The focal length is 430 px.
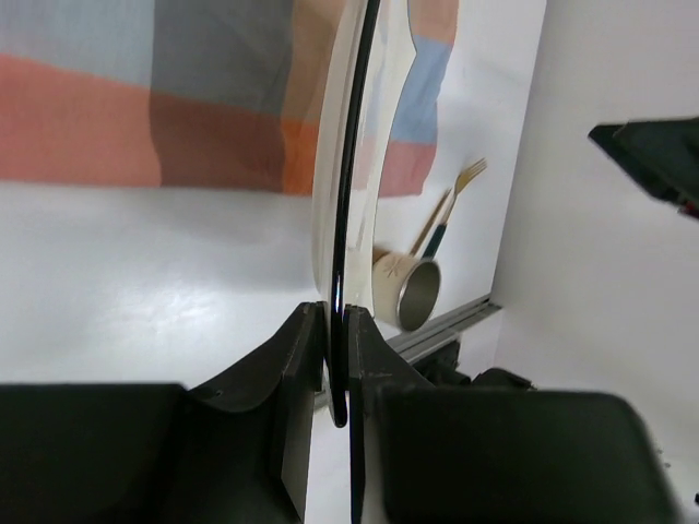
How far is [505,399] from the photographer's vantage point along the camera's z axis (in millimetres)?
34

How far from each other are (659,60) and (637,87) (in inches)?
1.67

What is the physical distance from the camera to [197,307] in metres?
0.323

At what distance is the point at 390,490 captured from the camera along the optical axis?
3.3 cm

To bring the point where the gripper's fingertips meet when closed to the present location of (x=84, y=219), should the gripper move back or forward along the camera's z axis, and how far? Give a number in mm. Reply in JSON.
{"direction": "forward", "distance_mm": 100}

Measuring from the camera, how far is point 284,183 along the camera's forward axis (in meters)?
0.348

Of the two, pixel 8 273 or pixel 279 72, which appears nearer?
pixel 8 273

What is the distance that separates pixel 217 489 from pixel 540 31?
794mm

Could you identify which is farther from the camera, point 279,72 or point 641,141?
point 279,72

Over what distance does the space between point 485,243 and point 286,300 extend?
434mm

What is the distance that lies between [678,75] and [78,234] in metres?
0.795

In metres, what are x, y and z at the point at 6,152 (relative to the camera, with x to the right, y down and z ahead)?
(-0.171, -0.057, 0.211)

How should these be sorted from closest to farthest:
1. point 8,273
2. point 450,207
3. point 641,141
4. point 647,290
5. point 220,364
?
point 8,273 < point 641,141 < point 220,364 < point 450,207 < point 647,290

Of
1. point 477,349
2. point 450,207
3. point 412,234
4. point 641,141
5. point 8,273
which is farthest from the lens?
point 477,349

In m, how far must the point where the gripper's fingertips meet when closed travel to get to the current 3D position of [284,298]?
0.248

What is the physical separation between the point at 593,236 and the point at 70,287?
760mm

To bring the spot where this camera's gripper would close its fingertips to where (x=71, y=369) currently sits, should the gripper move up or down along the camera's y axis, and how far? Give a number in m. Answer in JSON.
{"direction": "down", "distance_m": 0.048}

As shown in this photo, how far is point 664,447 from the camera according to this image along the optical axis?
709 millimetres

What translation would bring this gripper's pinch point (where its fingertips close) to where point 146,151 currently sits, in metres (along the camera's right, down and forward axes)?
(-0.118, -0.087, 0.112)

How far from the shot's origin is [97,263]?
261 mm

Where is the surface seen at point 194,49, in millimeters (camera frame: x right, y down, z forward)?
(-98, -136, 268)

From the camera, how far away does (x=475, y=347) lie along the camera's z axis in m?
0.791

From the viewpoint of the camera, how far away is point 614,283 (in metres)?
0.723

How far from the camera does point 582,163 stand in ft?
2.386

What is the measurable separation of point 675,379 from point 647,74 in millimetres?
484

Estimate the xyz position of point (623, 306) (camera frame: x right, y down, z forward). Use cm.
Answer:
(46.3, 6.8, 71.9)

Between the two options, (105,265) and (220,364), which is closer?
(105,265)
